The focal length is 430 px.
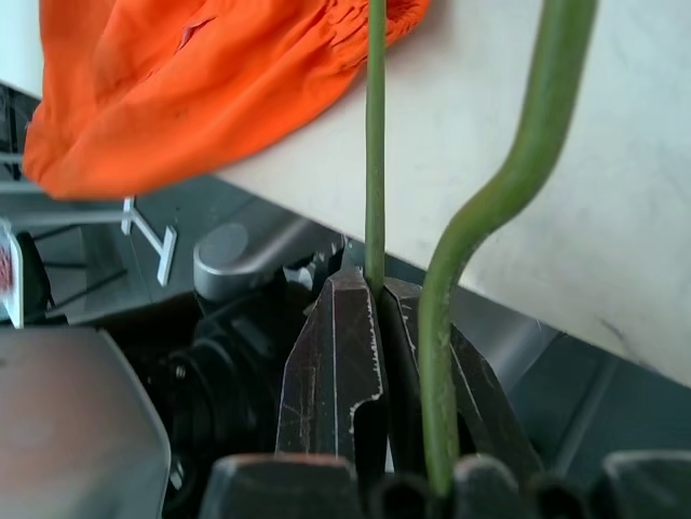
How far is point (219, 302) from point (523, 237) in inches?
14.47

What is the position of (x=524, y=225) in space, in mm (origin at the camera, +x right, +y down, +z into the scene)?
(63, -11, 145)

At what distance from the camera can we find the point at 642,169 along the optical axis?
0.399 feet

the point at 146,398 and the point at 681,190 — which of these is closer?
the point at 681,190

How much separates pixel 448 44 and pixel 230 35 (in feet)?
0.327

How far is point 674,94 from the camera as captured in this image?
0.377ft

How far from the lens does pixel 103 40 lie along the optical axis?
26.9cm

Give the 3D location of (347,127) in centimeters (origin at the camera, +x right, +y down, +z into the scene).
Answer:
(0.3, -5.7, 18.4)

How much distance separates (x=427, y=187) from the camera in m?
0.165

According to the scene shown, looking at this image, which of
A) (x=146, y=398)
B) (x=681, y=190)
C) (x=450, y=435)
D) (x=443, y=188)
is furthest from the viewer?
(x=146, y=398)

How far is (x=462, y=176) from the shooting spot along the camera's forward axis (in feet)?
0.509

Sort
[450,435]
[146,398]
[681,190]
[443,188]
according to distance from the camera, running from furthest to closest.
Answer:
[146,398], [443,188], [681,190], [450,435]

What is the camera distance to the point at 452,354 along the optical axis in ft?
0.215

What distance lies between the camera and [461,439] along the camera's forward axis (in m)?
0.057

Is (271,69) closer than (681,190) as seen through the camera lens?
No

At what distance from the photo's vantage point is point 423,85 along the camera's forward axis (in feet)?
0.521

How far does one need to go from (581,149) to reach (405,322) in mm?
100

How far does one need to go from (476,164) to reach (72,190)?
302 millimetres

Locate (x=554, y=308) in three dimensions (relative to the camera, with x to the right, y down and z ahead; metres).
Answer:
(0.072, 0.017, 0.142)

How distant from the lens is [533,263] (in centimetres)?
14.4

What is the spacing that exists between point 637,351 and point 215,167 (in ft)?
0.661

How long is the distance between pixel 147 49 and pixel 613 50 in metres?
0.249

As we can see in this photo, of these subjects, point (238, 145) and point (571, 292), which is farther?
point (238, 145)
